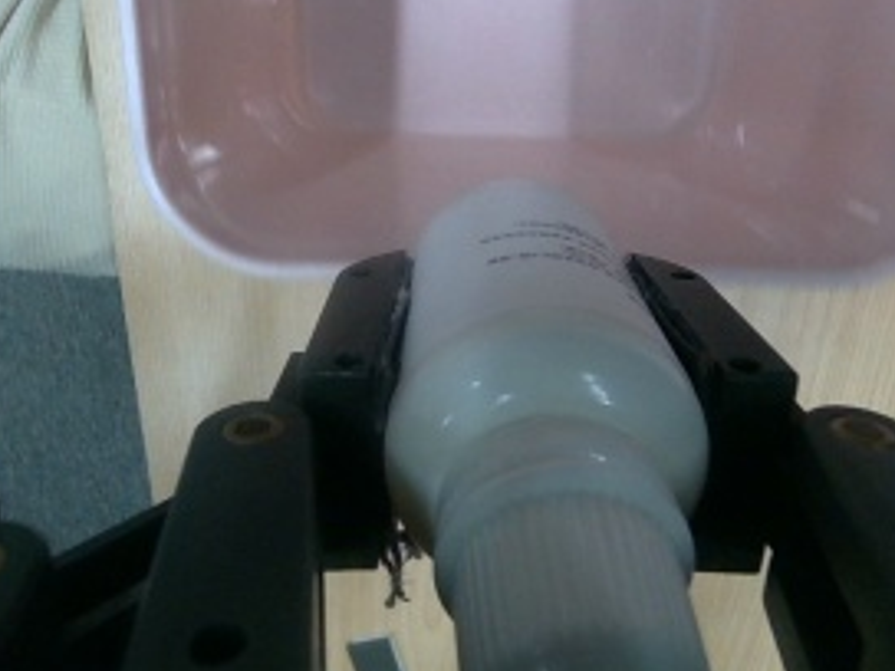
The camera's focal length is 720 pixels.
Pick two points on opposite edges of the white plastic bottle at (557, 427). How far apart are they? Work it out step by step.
Actual size ≈ 3.2 cm
Endpoints: (389, 427), (702, 427)
Size in the image = 702 - 389 = 313 px
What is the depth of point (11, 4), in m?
0.263
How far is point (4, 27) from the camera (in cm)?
26.5
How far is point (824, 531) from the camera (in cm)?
6.4
